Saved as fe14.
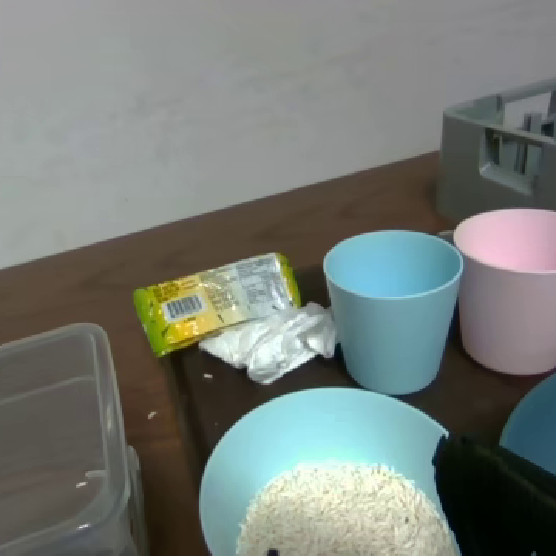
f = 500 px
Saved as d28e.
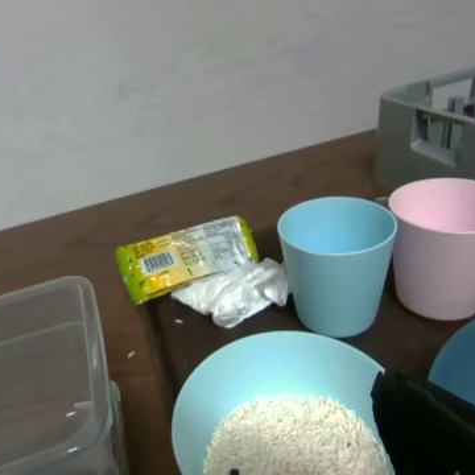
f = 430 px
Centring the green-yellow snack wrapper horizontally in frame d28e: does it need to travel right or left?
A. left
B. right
B
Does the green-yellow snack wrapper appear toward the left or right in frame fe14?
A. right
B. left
B
